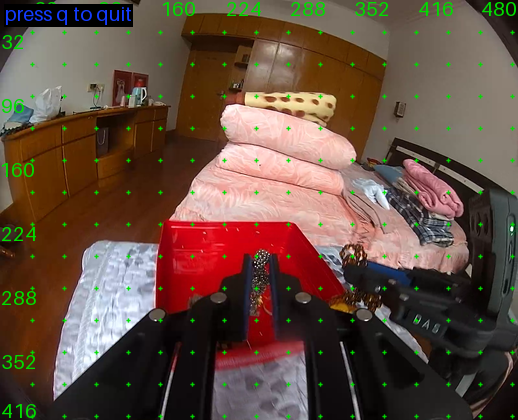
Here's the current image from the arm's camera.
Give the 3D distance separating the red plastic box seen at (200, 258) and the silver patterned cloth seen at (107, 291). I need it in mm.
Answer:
roughly 180mm
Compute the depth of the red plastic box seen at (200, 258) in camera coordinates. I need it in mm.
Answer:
roughly 341mm
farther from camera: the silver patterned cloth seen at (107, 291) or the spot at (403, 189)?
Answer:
the spot at (403, 189)
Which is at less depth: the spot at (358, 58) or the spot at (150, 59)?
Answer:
the spot at (150, 59)
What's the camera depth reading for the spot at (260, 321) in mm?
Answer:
roughly 258mm
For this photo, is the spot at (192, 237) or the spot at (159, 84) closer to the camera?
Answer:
the spot at (192, 237)
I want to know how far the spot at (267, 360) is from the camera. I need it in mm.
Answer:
roughly 196mm
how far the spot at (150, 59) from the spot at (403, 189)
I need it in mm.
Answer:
roughly 3337mm
